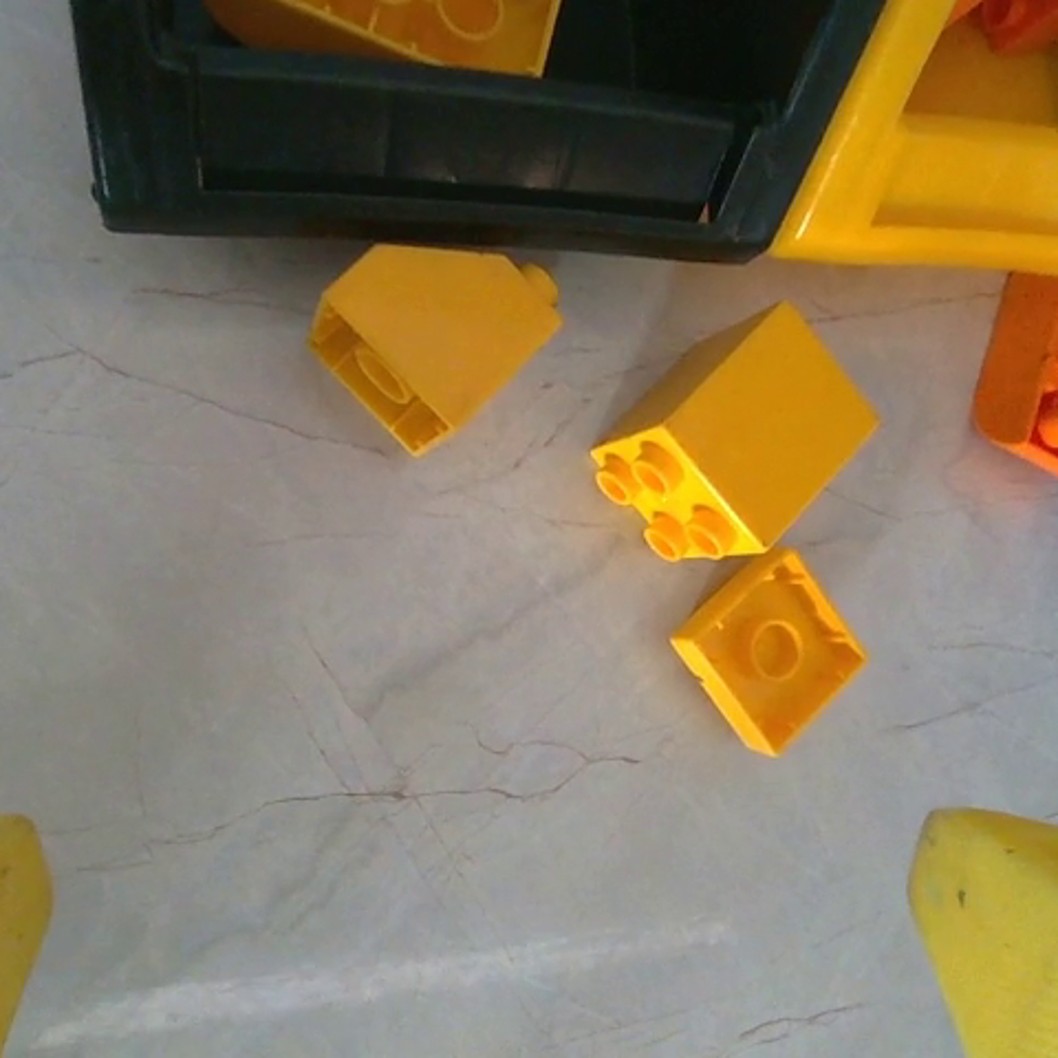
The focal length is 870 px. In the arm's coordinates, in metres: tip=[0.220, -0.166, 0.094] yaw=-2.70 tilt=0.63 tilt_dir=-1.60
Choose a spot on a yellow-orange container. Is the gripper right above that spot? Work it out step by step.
Yellow-orange container: pixel (975, 155)
Going straight down, the gripper lands at: (346, 754)
Error right in the picture ≈ 0.108 m
Error up in the picture ≈ 0.112 m
Picture right, in the arm's axes = (cos(yaw), sin(yaw)) = (cos(-2.70), sin(-2.70)) = (-0.904, -0.427)
Picture up, in the arm's axes = (-sin(yaw), cos(yaw)) = (0.427, -0.904)
Move = error right × picture right + error up × picture up = 0.108 × (-0.904, -0.427) + 0.112 × (0.427, -0.904) = (-0.050, -0.147) m
Target = tip + move = (0.220, -0.166) + (-0.050, -0.147) = (0.170, -0.313) m
Distance to move = √((-0.050)² + (-0.147)²) = 0.155 m
Lined up (within 0.02 m)? 0.155 ≥ 0.02, so no
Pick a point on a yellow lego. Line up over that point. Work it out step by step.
Yellow lego: pixel (426, 331)
Going straight down, the gripper lands at: (346, 754)
Error right in the picture ≈ 0.006 m
Error up in the picture ≈ 0.073 m
Picture right, in the arm's axes = (cos(yaw), sin(yaw)) = (cos(-2.70), sin(-2.70)) = (-0.904, -0.427)
Picture up, in the arm's axes = (-sin(yaw), cos(yaw)) = (0.427, -0.904)
Move = error right × picture right + error up × picture up = 0.006 × (-0.904, -0.427) + 0.073 × (0.427, -0.904) = (0.026, -0.069) m
Target = tip + move = (0.220, -0.166) + (0.026, -0.069) = (0.246, -0.235) m
Distance to move = √(0.026² + (-0.069)²) = 0.074 m
Lined up to begin with (within 0.02 m)? 0.074 ≥ 0.02, so no
